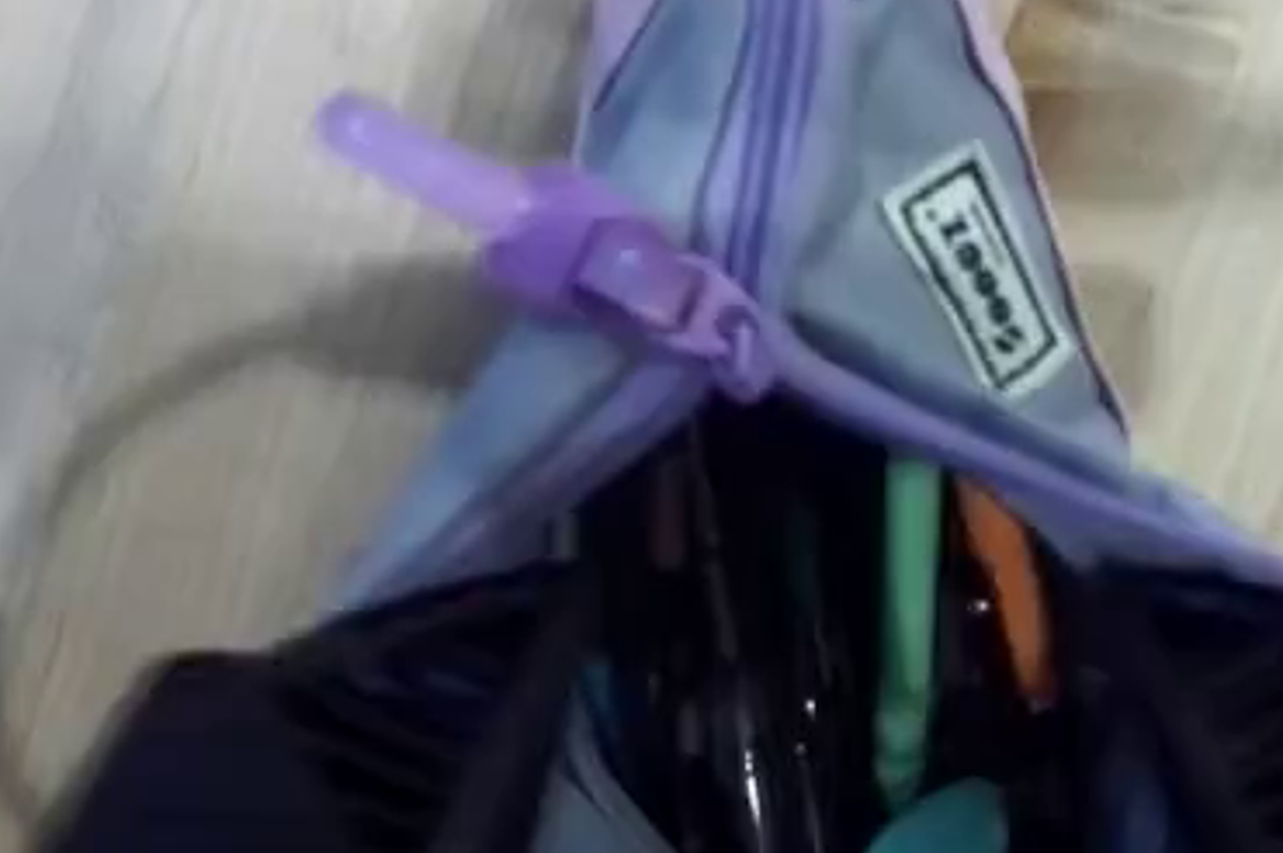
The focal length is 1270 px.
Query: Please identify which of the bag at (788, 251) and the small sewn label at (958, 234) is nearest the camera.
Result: bag
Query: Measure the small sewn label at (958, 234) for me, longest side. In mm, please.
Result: 39
